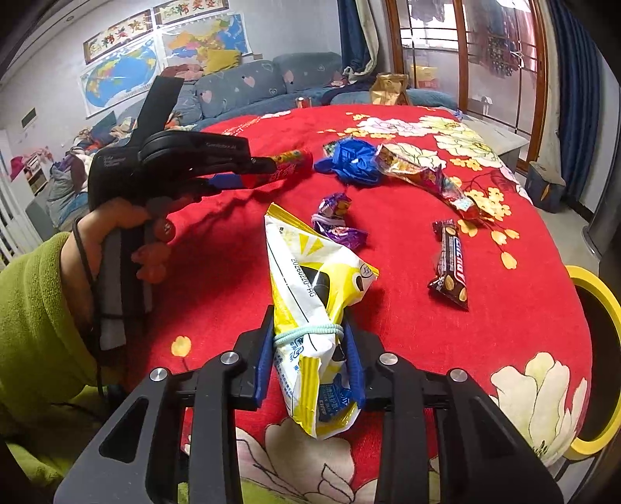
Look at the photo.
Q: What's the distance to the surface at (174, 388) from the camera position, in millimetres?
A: Approximately 61 millimetres.
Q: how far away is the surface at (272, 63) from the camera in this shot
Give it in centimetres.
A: Approximately 206 centimetres.
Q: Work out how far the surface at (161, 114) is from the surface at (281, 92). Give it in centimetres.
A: Approximately 271 centimetres.
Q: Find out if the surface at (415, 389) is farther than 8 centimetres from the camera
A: No.
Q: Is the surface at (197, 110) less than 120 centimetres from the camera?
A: No.
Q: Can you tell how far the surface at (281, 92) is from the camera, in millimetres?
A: Approximately 2219 millimetres.
